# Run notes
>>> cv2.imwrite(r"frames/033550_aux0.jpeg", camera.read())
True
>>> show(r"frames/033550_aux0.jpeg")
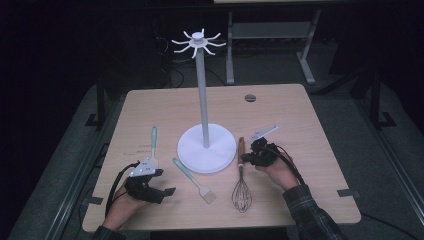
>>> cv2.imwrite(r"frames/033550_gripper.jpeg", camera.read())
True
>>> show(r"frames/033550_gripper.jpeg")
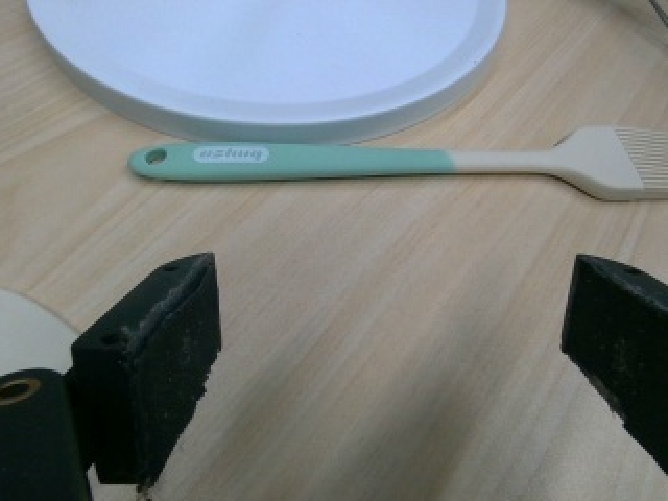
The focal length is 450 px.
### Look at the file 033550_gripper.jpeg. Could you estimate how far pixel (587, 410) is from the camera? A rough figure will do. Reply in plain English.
I'd say 12 cm.

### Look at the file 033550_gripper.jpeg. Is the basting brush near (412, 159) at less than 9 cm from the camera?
no

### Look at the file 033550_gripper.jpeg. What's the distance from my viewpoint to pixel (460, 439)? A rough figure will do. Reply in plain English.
Roughly 12 cm from the viewpoint.

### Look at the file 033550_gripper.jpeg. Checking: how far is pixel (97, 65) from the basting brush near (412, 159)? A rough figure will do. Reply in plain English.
I get 12 cm.

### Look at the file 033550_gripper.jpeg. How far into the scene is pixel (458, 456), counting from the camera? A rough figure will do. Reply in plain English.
That's 12 cm.

